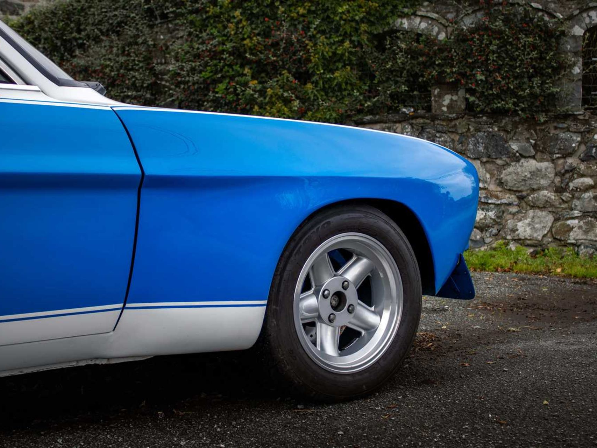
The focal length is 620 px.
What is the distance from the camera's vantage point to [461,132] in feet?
24.2

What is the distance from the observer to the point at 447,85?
294 inches

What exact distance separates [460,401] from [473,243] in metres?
5.30

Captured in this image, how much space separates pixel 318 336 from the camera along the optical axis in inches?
94.1

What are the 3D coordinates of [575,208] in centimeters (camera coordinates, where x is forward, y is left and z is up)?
(708, -315, 17)

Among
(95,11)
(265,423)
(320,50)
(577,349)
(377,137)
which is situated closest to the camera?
(265,423)

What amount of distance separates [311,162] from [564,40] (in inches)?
236

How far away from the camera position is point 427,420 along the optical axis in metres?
2.19

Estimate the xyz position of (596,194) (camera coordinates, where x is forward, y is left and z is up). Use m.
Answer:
(7.00, -3.34, 0.33)

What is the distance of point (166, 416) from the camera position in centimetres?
222

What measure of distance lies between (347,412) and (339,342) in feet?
1.89

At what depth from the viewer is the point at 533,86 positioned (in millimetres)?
6973

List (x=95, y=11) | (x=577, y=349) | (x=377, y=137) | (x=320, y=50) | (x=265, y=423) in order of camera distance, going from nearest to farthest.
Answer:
(x=265, y=423) → (x=377, y=137) → (x=577, y=349) → (x=320, y=50) → (x=95, y=11)

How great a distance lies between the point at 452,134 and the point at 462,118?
8.6 inches

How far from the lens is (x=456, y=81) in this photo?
7.38m

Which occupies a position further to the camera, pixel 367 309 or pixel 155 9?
pixel 155 9

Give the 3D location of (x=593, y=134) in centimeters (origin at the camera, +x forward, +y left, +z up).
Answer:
(697, -330, 100)

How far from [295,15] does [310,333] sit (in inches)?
231

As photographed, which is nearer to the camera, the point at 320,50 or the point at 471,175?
the point at 471,175

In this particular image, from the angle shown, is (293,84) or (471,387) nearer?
(471,387)

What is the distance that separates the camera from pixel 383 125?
7602 mm

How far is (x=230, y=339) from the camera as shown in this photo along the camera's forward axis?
84.2 inches

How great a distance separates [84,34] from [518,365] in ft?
26.6
